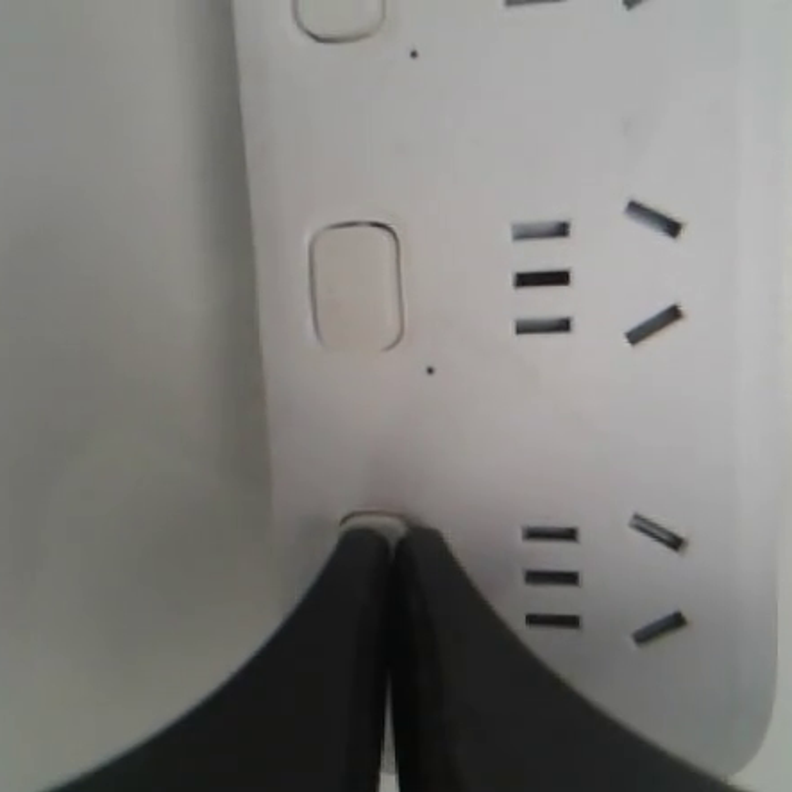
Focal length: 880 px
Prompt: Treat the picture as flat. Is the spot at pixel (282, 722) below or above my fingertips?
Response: In the picture, the spot at pixel (282, 722) is below the fingertips.

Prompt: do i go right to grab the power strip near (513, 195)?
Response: Yes.

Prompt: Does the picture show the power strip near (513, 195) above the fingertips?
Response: Yes.

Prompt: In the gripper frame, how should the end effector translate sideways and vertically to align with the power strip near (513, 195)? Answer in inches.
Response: Move the gripper 0.6 in to the right and 2.2 in up.

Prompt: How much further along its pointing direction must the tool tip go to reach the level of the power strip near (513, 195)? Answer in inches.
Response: About 0.6 in, forward only.

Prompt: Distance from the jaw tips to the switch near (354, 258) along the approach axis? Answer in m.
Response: Roughly 0.019 m.

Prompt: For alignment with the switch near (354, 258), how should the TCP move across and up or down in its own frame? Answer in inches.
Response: To line the gripper up with the switch near (354, 258) in its own frame, it should move 0.2 in to the left and 1.8 in up.

